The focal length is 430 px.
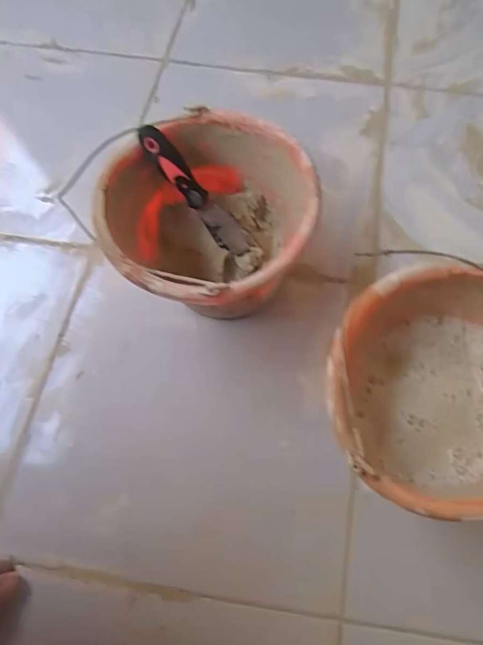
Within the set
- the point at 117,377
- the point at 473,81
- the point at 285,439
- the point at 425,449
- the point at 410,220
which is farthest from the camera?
the point at 473,81

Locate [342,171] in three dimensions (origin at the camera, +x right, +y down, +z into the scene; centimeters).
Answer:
(16.3, -23.7, 67.7)

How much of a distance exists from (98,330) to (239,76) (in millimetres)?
517

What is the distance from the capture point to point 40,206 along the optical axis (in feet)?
2.261

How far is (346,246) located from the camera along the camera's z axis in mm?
619

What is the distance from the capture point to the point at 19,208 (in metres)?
0.695

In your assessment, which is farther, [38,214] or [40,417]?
[38,214]

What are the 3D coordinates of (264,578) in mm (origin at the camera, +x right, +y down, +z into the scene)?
(27, 275, 458)

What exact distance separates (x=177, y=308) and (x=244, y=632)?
15.02 inches

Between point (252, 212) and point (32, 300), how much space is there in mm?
326

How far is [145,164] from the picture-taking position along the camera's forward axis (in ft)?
1.721

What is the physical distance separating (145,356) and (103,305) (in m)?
0.100

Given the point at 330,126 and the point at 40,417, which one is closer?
the point at 40,417

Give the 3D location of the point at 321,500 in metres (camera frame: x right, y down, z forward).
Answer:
(0.093, 0.203, 0.480)

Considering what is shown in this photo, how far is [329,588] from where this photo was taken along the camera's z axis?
0.445 metres

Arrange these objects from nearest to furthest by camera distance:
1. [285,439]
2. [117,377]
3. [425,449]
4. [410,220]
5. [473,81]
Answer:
1. [425,449]
2. [285,439]
3. [117,377]
4. [410,220]
5. [473,81]

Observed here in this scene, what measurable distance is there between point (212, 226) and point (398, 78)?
1.494 feet

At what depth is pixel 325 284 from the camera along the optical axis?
59.5 cm

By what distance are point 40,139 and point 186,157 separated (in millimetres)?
352

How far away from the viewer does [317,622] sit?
439 mm

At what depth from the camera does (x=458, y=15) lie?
774 millimetres

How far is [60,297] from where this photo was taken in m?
0.630
